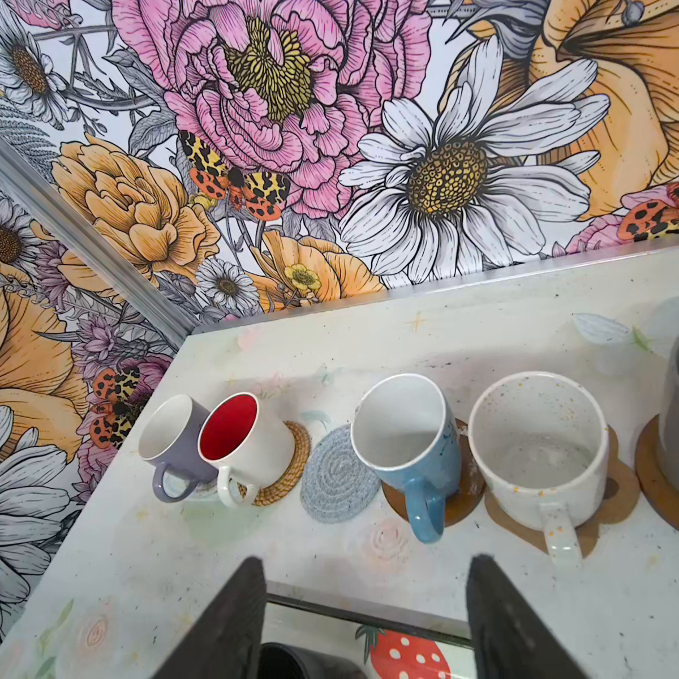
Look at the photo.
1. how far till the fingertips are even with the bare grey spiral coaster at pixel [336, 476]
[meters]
0.270
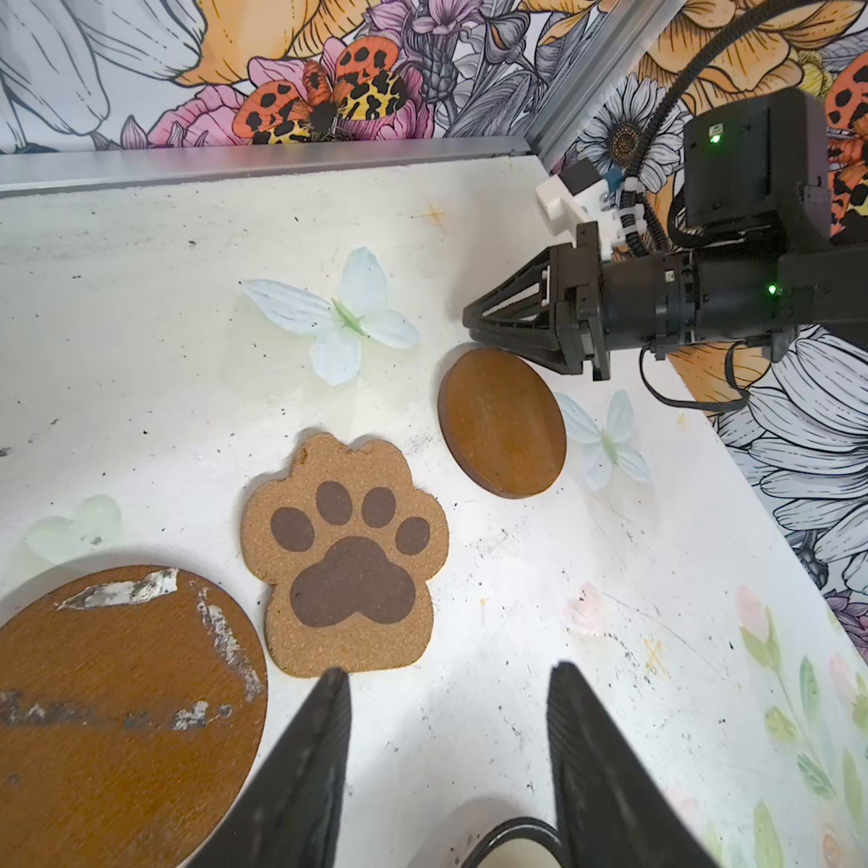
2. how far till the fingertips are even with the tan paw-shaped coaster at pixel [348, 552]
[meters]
0.147
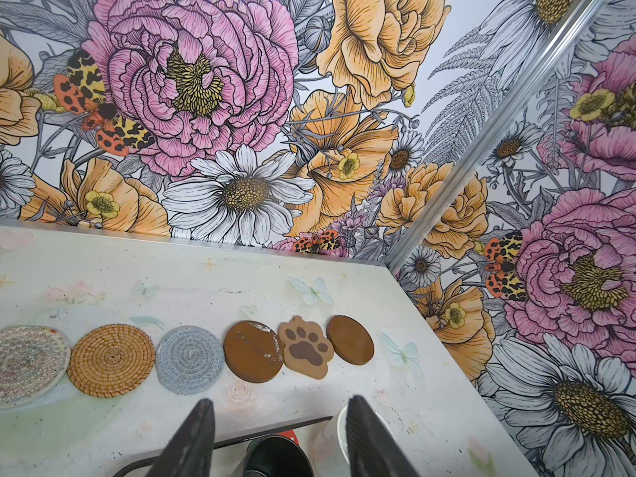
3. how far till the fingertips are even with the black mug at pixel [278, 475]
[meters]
0.141
